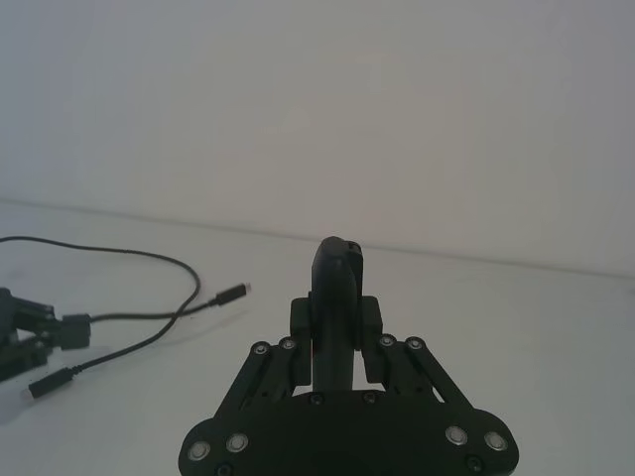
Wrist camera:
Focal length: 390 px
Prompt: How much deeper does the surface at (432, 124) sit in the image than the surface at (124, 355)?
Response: ~0.133 metres

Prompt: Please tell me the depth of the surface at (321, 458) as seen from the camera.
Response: ~0.094 metres

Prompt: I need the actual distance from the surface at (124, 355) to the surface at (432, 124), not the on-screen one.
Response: ~0.421 metres

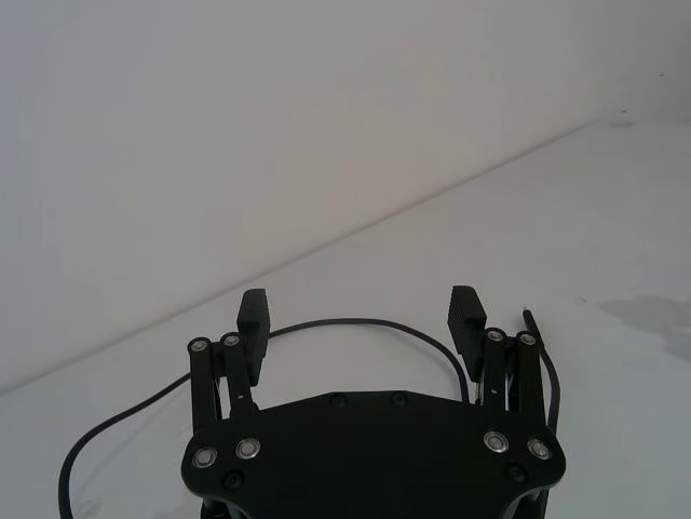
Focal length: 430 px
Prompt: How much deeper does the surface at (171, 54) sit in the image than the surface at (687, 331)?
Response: ~0.073 metres

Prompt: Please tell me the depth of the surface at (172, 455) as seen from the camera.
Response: ~0.314 metres

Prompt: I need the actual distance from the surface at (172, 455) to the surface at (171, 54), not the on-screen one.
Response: ~0.330 metres

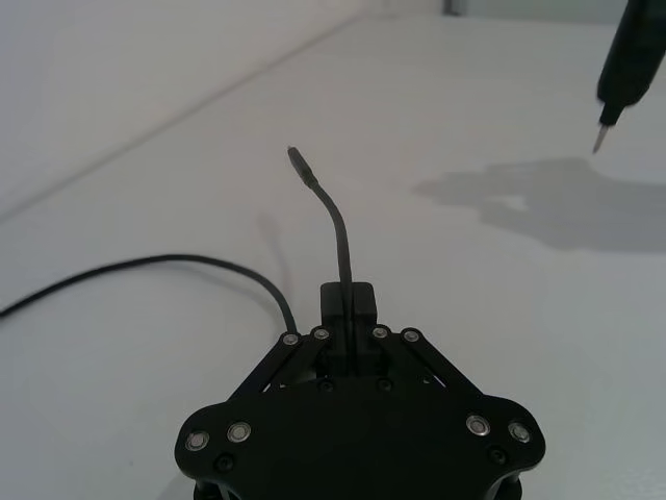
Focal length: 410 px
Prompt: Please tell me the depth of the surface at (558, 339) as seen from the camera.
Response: ~0.210 metres

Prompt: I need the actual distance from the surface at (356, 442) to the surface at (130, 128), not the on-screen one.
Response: ~0.424 metres

